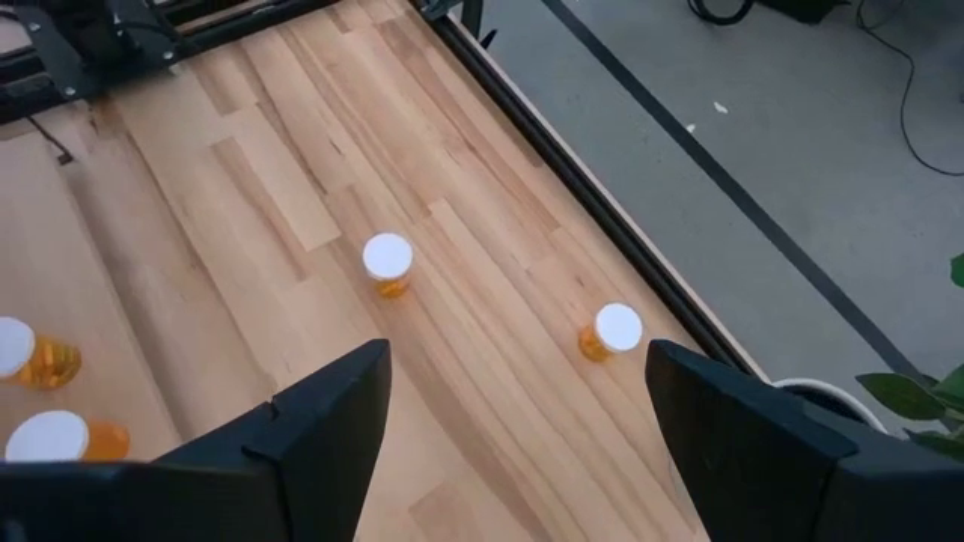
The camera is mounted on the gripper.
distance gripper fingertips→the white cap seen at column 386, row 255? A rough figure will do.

Roughly 36 centimeters.

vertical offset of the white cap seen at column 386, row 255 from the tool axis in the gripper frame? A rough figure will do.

The TCP, moving up or down in gripper coordinates to center on the white cap seen at column 386, row 255, needs to go 9 centimeters down.

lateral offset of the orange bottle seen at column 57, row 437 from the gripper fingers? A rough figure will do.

Roughly 30 centimeters left.

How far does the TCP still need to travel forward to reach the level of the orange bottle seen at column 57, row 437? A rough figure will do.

17 centimeters.

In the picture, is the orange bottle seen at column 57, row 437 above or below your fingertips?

In the picture, the orange bottle seen at column 57, row 437 is below the fingertips.

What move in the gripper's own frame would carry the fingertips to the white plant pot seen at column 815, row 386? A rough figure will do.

It needs 25 centimeters right, 16 centimeters down and 23 centimeters forward.

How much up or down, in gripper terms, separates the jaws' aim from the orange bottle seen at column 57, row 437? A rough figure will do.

I'd say 16 centimeters down.

